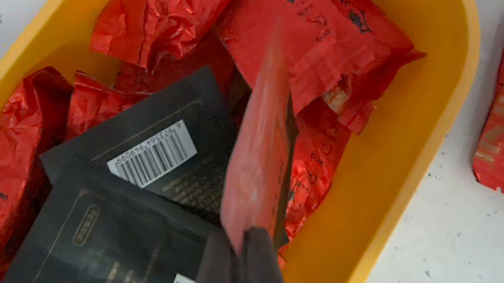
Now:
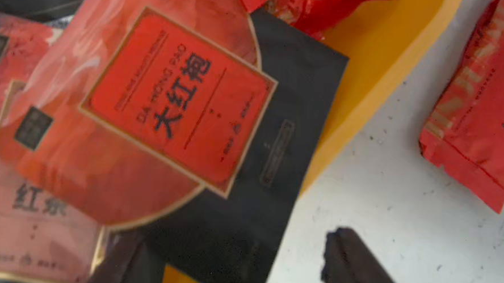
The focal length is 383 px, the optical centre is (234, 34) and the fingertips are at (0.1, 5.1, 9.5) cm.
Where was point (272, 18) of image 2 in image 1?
[326, 106]
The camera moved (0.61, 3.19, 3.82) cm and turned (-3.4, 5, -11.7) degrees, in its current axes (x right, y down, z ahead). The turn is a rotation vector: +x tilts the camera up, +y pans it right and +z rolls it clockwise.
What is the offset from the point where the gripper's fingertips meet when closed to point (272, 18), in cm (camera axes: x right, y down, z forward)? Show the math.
Match in image 1: (326, 106)
Lens distortion: small, but non-square pixels can throw off triangulation
Estimated depth ~ 13.6 cm
Right of the camera = (x - centre x) * depth / focal length = (272 - 234) * 13.6 / 383 = 1.3 cm
Down from the camera = (y - centre y) * depth / focal length = (18 - 34) * 13.6 / 383 = -0.6 cm
Offset = (right, down, depth) - fingertips = (1.3, -0.6, 13.6) - (0.1, 5.1, 9.5) = (1.2, -5.7, 4.1) cm
Between the fingers? no
